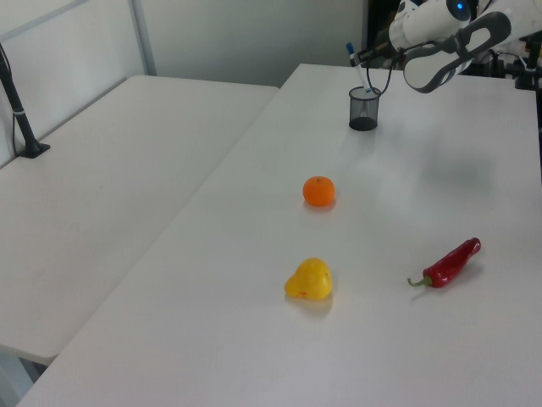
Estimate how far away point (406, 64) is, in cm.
114.9
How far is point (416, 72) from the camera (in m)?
1.132
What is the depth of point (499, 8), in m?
0.987
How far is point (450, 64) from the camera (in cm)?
108.1
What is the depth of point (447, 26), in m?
1.130
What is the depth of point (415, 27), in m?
1.181
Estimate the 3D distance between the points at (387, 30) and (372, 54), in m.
0.072
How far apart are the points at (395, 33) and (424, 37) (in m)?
0.079
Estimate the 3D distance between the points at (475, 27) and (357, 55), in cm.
36.0
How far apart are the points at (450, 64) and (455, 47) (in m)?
0.035
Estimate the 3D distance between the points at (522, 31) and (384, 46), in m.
0.357
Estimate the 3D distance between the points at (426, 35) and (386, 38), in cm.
11.8
